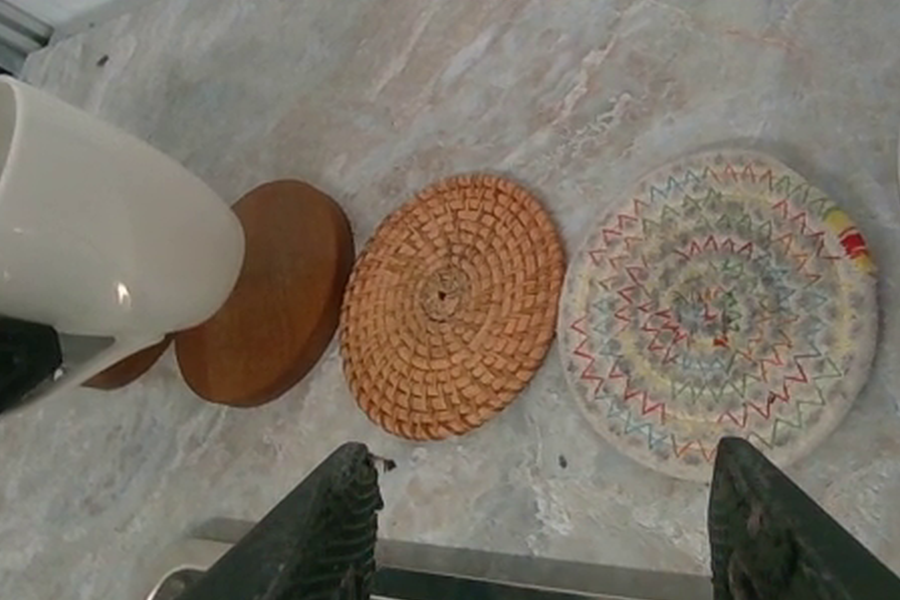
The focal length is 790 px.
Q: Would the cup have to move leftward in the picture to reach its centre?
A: no
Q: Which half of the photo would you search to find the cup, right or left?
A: left
